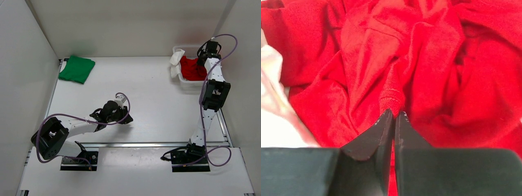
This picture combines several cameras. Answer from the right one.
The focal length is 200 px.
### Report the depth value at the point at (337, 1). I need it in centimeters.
22.0 cm

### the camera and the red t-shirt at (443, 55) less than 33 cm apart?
yes

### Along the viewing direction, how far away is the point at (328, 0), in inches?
8.7 in

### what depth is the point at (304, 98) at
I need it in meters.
0.209 m

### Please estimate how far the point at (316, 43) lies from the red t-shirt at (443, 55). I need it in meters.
0.137 m

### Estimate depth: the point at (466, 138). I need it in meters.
0.152 m

